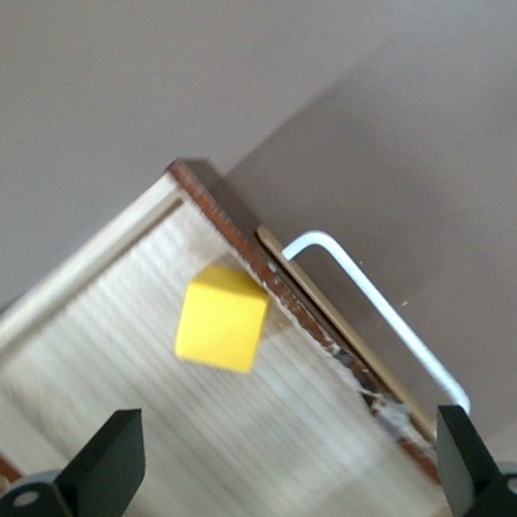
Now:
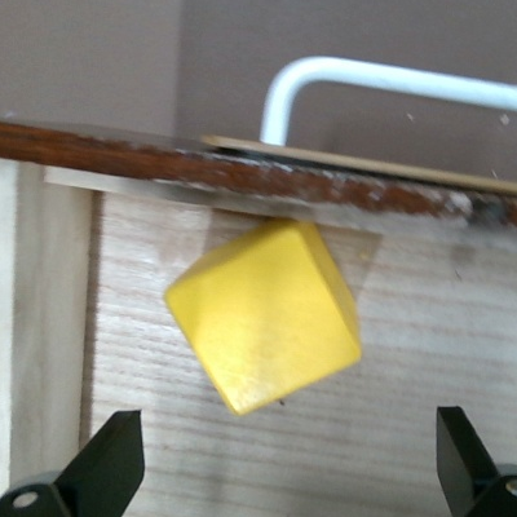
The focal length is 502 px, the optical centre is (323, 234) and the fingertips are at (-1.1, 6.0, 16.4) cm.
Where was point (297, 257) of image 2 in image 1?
[257, 313]
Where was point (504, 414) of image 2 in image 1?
[284, 447]
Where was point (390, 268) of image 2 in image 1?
[288, 339]
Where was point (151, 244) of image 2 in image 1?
[189, 239]
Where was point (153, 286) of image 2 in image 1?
[172, 259]
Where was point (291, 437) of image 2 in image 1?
[175, 380]
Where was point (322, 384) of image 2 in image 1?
[213, 368]
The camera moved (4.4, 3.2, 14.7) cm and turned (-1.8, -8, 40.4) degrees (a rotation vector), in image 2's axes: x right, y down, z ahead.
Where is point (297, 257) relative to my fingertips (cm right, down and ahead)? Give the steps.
In image 1: (257, 313)
Lens distortion: small
Without the rotation = (257, 313) rotated by (1.8, 8, -40.4) degrees = (383, 298)
Parallax in x = 383 - 297 = 86 px
Pixels from centre = 383 - 323 = 60 px
Depth = (focal length * move right - pixels from centre * move ahead) / parallax = (502 * 4.4 - 60 * 14.7) / 86 = (2208.8 - 882) / 86 = 1326.8 / 86 = 15.4 cm
Right of the camera = (x - centre x) * depth / focal length = (297 - 323) * 15.4 / 502 = -0.8 cm
Down from the camera = (y - centre y) * depth / focal length = (257 - 234) * 15.4 / 502 = 0.7 cm
From the fingertips = (right, down, depth) - fingertips = (-0.8, 0.7, 15.4) - (-1.1, 6.0, 16.4) = (0.3, -5.3, -1.0) cm
Between the fingers? no
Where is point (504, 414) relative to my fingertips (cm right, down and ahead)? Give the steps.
In image 1: (284, 447)
Lens distortion: small, but there's too little parallax to triangulate reliably
Depth ≈ 21.8 cm
Right of the camera = (x - centre x) * depth / focal length = (504 - 323) * 21.8 / 502 = 7.9 cm
Down from the camera = (y - centre y) * depth / focal length = (414 - 234) * 21.8 / 502 = 7.8 cm
From the fingertips = (right, down, depth) - fingertips = (7.9, 7.8, 21.8) - (-1.1, 6.0, 16.4) = (9.0, 1.8, 5.4) cm
Between the fingers? no
